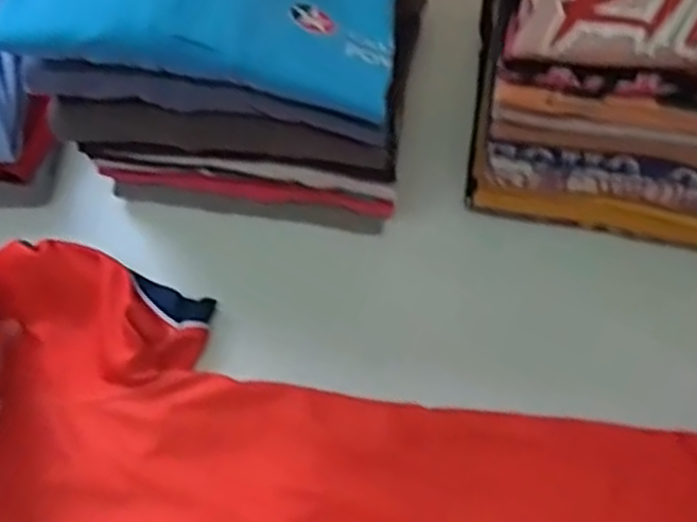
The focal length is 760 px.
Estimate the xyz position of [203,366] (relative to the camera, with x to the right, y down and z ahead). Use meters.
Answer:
(-0.103, 0.075, 0.536)

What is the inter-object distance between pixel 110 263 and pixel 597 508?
0.364 meters

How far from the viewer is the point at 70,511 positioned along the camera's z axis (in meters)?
0.487

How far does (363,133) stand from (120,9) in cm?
14.4

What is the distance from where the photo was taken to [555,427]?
1.690 feet

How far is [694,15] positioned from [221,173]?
292mm

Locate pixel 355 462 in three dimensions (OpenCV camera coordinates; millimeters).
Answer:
(5, 133, 502)

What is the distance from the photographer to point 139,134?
0.467 m

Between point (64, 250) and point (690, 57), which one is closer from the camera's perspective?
point (690, 57)

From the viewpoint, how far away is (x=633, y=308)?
547mm

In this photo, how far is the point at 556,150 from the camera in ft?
1.500

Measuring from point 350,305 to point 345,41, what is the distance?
0.691 ft

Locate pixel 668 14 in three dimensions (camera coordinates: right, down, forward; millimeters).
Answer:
(150, -116, 365)

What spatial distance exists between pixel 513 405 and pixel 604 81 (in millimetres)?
254

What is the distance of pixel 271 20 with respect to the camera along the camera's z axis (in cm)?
40.8

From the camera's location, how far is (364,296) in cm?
56.7

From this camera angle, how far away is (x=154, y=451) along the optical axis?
50.2 centimetres

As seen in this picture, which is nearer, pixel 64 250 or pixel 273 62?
pixel 273 62

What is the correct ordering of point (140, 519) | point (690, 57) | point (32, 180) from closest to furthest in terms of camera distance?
point (690, 57) → point (140, 519) → point (32, 180)

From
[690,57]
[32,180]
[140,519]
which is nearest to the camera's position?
[690,57]

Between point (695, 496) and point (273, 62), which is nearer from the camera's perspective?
point (273, 62)

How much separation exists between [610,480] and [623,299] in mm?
129

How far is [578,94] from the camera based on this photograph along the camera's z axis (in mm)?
410
